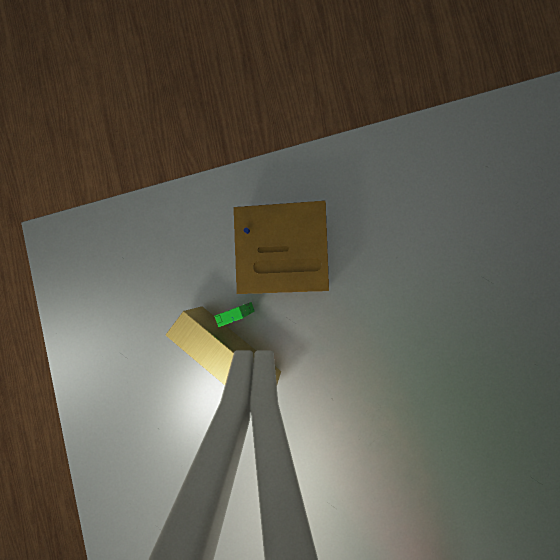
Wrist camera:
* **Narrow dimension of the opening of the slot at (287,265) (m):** 0.019
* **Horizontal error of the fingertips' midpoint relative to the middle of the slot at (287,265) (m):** 0.057
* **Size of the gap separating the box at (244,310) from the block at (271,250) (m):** 0.017
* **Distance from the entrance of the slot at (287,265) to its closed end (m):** 0.003
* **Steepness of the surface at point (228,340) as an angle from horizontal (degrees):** 90
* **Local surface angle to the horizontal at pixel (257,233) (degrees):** 0
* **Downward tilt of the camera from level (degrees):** 84
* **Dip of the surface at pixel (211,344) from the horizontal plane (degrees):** 0
